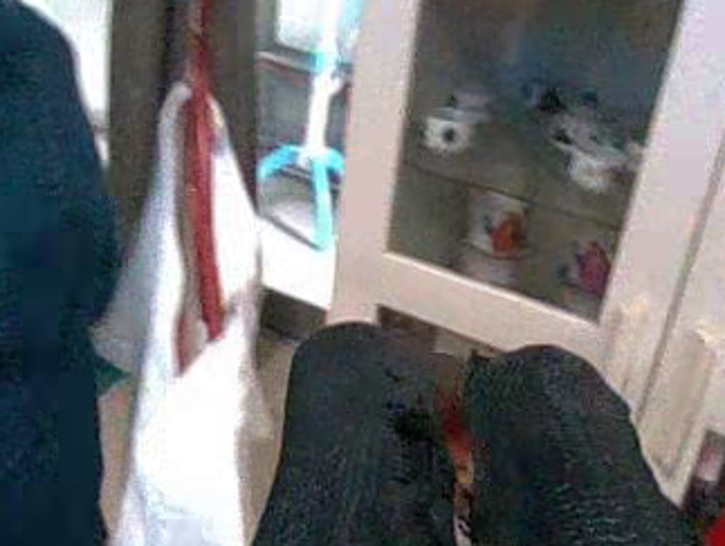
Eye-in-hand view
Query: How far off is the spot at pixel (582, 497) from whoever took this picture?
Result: 67 millimetres
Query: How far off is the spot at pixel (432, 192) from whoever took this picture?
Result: 1014 millimetres
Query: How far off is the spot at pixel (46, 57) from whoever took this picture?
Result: 439 millimetres
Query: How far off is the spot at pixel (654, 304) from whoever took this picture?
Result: 857 millimetres
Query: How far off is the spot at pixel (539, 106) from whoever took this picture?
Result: 874 millimetres
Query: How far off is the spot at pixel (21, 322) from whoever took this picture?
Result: 438 millimetres
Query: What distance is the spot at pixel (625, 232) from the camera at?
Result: 849 millimetres
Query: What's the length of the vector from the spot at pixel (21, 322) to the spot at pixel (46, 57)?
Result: 128 millimetres
